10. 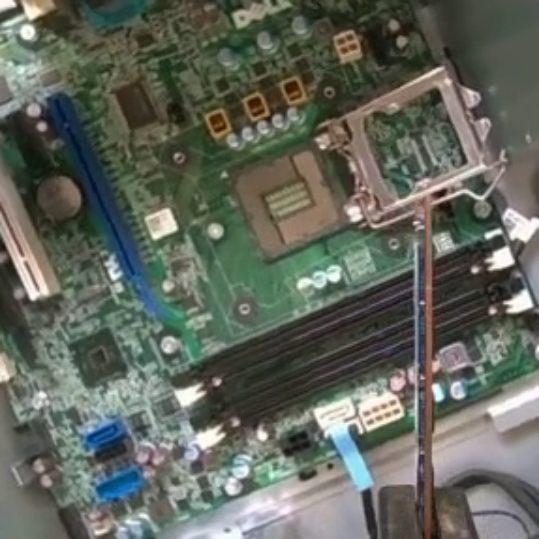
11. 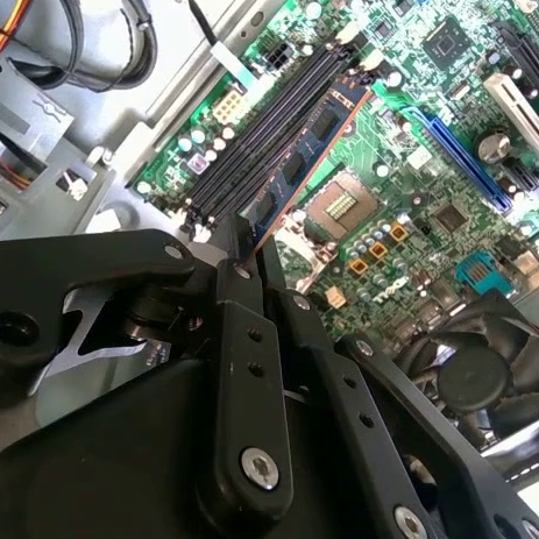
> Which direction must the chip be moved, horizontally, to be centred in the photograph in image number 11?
left
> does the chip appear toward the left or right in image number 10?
left
